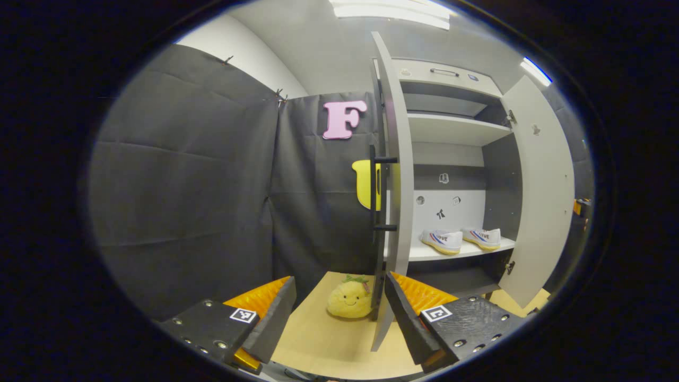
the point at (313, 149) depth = 82 centimetres
